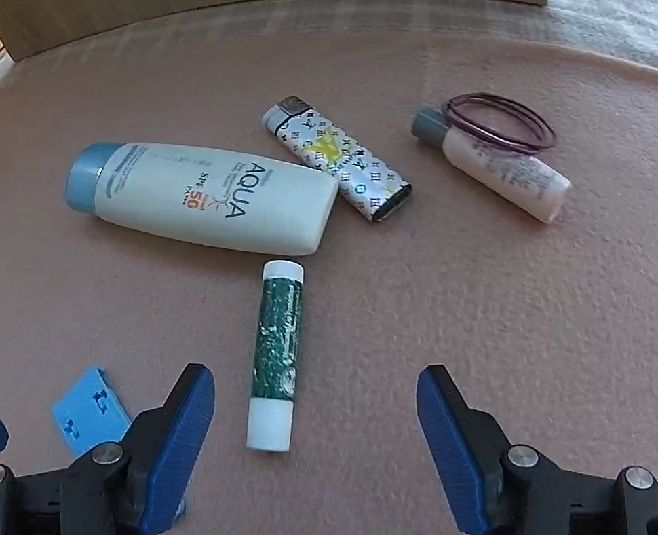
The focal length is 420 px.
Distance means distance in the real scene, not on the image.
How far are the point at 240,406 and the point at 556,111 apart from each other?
0.631 feet

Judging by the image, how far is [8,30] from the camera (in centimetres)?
30.2

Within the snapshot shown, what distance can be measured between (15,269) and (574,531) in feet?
0.95

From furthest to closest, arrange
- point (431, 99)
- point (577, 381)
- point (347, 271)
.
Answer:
point (431, 99) > point (347, 271) > point (577, 381)

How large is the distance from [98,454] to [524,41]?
0.26 metres

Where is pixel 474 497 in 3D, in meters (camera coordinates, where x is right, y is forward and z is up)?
(0.028, 0.069, -0.044)

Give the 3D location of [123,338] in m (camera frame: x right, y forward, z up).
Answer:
(-0.092, 0.172, -0.032)

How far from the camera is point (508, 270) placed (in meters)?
0.15

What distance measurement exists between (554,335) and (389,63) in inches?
6.14

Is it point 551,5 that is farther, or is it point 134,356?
point 551,5

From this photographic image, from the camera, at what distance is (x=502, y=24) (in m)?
0.20

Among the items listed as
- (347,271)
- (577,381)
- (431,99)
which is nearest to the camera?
(577,381)

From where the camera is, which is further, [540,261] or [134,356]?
[134,356]

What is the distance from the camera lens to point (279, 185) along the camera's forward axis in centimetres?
15.9

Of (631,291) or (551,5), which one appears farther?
(551,5)

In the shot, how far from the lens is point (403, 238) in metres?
0.16

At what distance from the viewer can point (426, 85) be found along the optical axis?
0.628 feet

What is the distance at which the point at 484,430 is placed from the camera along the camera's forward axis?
8.3 cm

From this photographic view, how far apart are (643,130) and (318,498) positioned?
0.22 meters

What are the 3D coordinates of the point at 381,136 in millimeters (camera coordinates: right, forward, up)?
(24, 184, 59)

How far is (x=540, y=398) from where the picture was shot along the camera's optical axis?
12.9 centimetres

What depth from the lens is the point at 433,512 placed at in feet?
0.40

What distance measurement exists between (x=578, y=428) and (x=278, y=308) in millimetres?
117
